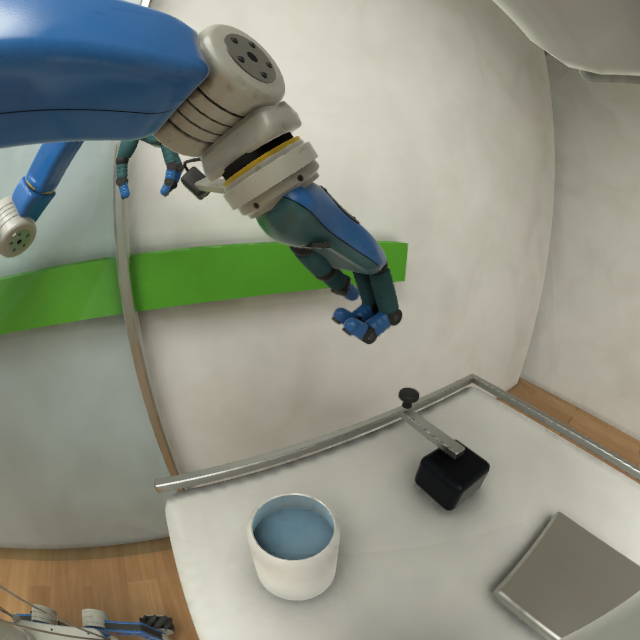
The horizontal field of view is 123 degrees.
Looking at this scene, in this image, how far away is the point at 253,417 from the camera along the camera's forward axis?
939 mm

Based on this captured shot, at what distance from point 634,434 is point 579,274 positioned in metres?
1.369

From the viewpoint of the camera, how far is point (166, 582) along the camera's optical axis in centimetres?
71.2

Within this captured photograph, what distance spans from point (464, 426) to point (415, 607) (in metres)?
0.309

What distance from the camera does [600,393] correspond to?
1.551m

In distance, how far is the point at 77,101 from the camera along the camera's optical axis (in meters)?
0.068

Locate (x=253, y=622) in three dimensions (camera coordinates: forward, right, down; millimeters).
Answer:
(158, -58, 262)

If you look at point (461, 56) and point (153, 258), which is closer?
point (153, 258)

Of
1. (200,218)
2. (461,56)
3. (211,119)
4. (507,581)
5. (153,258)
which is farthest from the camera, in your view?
(461,56)

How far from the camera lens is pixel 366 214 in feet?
2.966

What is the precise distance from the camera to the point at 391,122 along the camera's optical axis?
833mm

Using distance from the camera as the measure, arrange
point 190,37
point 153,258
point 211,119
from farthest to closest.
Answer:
point 153,258 > point 211,119 > point 190,37

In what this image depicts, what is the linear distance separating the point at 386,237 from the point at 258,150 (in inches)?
34.87

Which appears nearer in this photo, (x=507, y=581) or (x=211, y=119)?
(x=211, y=119)

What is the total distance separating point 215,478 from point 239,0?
1113mm

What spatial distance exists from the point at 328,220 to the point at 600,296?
248.9 cm

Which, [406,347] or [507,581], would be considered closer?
[507,581]

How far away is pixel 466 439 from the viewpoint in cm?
39.7

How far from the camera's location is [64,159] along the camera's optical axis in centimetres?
33.2

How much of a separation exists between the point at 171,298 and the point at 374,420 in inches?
20.57

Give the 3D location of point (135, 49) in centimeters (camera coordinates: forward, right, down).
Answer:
(6.7, -7.3, -10.8)

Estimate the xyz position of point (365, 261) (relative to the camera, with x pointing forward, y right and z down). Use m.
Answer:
(0.208, 0.032, -0.042)

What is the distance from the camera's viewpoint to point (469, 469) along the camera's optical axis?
11.09 inches
